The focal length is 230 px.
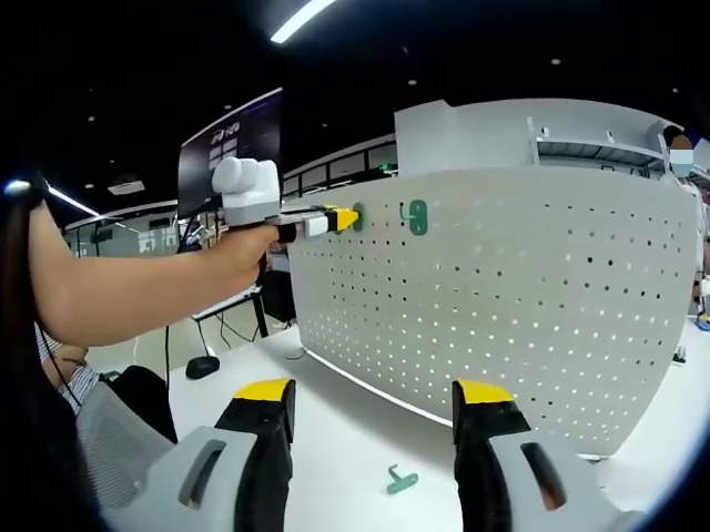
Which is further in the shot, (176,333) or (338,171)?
(338,171)

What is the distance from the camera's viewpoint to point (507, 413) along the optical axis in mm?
63

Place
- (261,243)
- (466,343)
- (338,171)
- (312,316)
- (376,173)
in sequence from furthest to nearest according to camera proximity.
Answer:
1. (338,171)
2. (376,173)
3. (312,316)
4. (466,343)
5. (261,243)

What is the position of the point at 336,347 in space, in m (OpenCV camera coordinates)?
(-0.066, 0.155, 0.466)

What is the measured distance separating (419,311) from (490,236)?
13.9 centimetres

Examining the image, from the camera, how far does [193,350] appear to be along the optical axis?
1.904 m

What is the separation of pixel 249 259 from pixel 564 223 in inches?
12.99

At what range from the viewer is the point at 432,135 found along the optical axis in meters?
2.503

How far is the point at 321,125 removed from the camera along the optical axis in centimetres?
305.6

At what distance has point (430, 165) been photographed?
260.4 cm

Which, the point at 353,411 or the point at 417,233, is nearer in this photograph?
the point at 417,233

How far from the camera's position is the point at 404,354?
0.343 meters

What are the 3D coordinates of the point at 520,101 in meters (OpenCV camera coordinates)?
(1.729, -1.950, 1.699)

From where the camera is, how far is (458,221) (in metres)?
0.248

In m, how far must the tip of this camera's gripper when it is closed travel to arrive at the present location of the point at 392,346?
0.239

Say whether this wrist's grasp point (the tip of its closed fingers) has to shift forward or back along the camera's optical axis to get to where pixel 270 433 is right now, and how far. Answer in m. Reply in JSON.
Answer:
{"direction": "back", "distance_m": 0.067}

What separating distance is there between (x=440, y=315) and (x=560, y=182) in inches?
8.47

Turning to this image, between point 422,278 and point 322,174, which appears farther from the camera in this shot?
point 322,174

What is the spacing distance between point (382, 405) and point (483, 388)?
34.7 centimetres

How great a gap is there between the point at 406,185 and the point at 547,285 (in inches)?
8.12

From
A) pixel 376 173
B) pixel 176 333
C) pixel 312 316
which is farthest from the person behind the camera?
pixel 376 173

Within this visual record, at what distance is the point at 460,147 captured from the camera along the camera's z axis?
7.755ft

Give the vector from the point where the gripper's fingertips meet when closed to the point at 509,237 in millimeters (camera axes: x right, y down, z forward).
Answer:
(136, -92, 84)

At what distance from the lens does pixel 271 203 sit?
0.751ft

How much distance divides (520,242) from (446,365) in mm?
190

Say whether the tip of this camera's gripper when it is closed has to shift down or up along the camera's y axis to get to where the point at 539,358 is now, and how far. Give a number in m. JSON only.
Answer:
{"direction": "down", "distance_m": 0.044}

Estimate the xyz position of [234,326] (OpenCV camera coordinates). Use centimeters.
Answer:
(-168.7, 67.9, 255.4)
